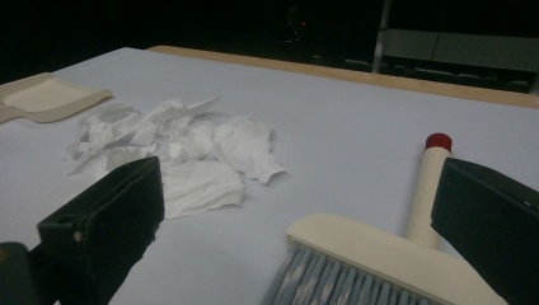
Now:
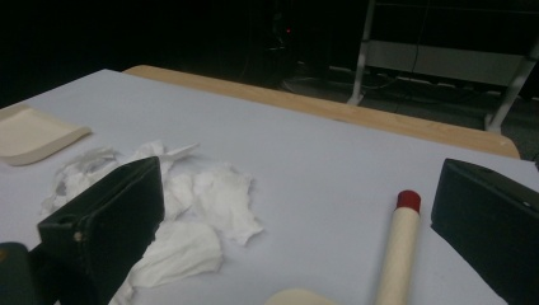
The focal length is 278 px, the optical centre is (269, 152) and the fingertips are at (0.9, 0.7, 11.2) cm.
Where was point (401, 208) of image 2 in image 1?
[431, 147]
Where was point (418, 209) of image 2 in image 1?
[450, 148]
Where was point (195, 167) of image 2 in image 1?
[214, 121]
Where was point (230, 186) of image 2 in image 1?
[251, 134]
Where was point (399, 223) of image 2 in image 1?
[430, 160]
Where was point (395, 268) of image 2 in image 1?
[427, 198]
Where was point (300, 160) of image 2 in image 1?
[321, 114]
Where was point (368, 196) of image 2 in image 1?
[394, 142]
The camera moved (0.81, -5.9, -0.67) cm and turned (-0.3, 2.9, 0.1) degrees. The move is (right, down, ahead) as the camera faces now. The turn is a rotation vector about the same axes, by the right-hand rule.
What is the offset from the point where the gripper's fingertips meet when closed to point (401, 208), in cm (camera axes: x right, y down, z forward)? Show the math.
Match in image 1: (431, 147)
Lens distortion: small
Without the rotation = (431, 147) rotated by (0.3, -2.9, -0.1) degrees = (413, 145)
Shift in y = 145 - 208 = -63 px
Pixels from centre = 145 - 152 = -7 px
Depth = (focal length * move down - pixels from centre * move ahead) / shift = (278 * (-5.9) - (-7) * (-0.67)) / (-63) = (-1640.2 - 4.69) / (-63) = -1644.89 / (-63) = 26.1 cm
Right of the camera ~ 12.5 cm
Down from the camera ~ 5.3 cm
Offset = (right, down, depth) - fingertips = (12.5, 5.3, 26.1) - (0.9, 0.7, 11.2) = (11.6, 4.6, 14.9) cm
Between the fingers? no
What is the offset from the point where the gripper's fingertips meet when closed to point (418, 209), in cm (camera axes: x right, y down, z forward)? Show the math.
Match in image 1: (450, 148)
Lens distortion: small
Without the rotation = (450, 148) rotated by (0.3, -2.9, -0.1) degrees = (431, 146)
Shift in y = 146 - 209 = -63 px
Pixels from centre = 146 - 152 = -6 px
Depth = (focal length * move down - pixels from centre * move ahead) / shift = (278 * (-5.9) - (-6) * (-0.67)) / (-63) = (-1640.2 - 4.02) / (-63) = -1644.22 / (-63) = 26.1 cm
Right of the camera ~ 14.3 cm
Down from the camera ~ 5.4 cm
Offset = (right, down, depth) - fingertips = (14.3, 5.4, 26.1) - (0.9, 0.7, 11.2) = (13.4, 4.7, 14.9) cm
Between the fingers? no
